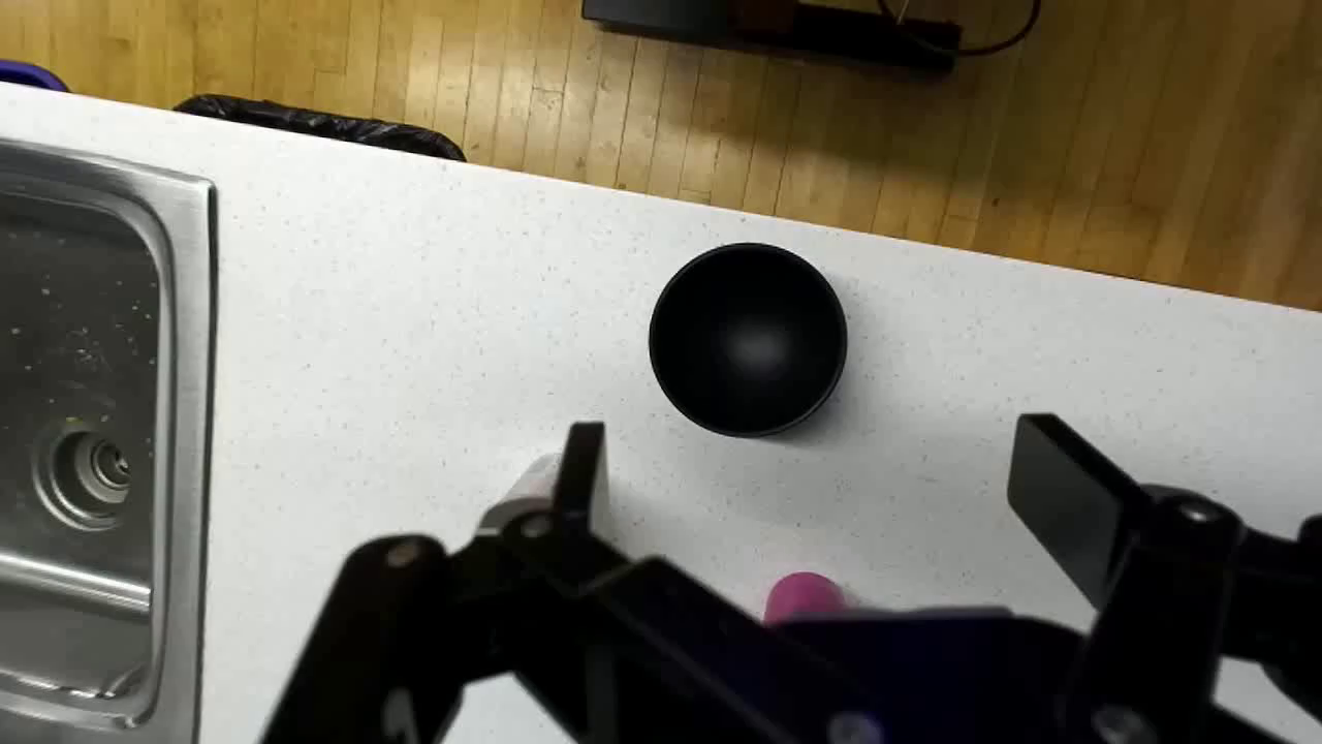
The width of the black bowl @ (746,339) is 12.4cm.
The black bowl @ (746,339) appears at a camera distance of 52.5cm.
